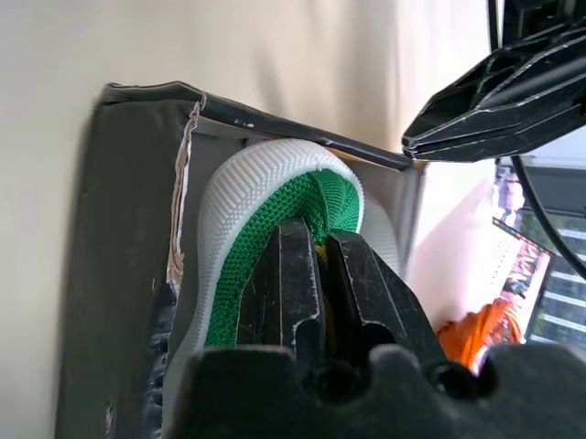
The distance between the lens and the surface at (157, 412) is 3.6 inches.
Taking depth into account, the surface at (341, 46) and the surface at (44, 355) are 7.5 inches apart.
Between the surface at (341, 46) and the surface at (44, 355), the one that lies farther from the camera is the surface at (341, 46).
